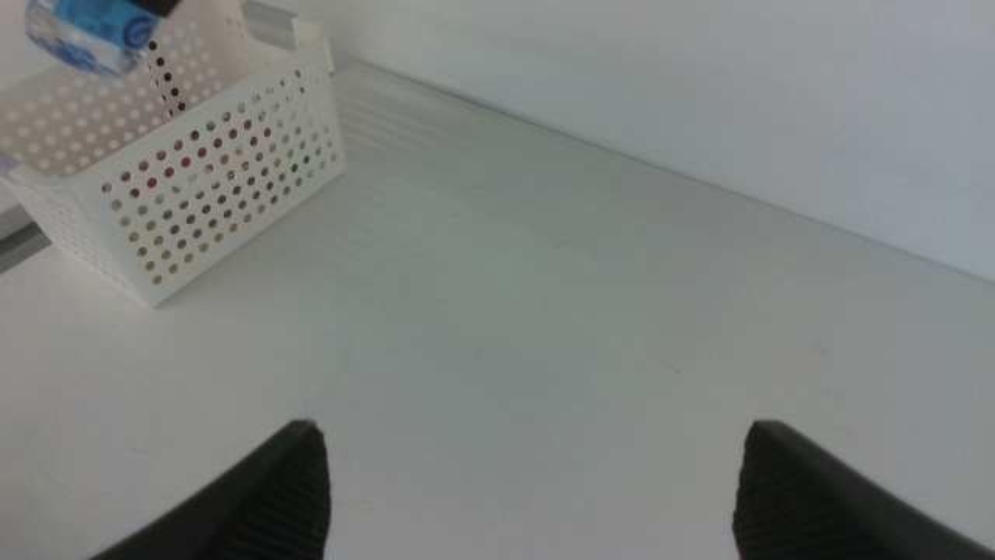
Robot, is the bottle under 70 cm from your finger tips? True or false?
True.
